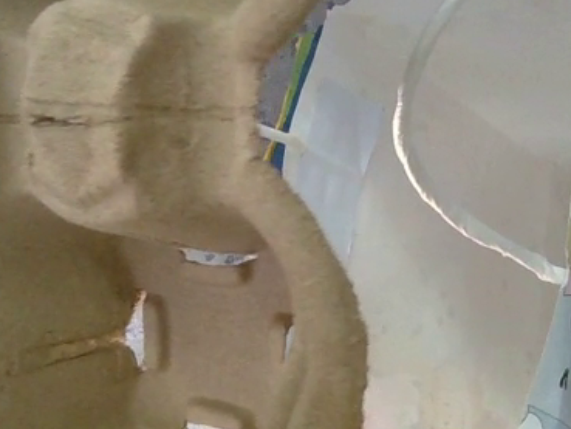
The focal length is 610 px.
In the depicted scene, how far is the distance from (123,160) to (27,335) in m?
0.063

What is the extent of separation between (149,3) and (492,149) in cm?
32.5

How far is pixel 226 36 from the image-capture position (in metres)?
0.088

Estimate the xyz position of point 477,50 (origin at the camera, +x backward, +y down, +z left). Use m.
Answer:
(-0.302, -0.082, -0.096)

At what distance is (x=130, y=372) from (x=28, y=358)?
0.083ft

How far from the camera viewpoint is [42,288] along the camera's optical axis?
13.8cm

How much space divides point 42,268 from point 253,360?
0.052m

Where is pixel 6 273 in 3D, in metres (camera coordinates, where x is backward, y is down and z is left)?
(-0.133, 0.013, 0.061)

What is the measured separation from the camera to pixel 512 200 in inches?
15.74

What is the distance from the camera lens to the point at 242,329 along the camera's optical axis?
13.2cm

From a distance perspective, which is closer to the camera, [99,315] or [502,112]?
[99,315]

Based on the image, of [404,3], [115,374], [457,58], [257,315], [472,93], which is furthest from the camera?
[472,93]

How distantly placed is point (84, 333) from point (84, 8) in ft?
0.262

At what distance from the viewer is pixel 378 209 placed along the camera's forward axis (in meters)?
0.345

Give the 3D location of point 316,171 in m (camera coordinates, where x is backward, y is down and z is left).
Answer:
(-0.323, -0.023, -0.017)

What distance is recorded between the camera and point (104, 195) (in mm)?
99

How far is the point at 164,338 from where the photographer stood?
147mm

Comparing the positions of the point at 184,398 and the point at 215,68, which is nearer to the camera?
the point at 215,68

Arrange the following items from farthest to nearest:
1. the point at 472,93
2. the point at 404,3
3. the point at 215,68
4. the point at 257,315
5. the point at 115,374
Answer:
the point at 472,93 > the point at 404,3 > the point at 115,374 > the point at 257,315 > the point at 215,68

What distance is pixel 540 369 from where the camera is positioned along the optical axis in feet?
0.540

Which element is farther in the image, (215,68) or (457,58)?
(457,58)

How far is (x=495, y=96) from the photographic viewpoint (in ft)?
1.119

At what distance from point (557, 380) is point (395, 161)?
0.589ft
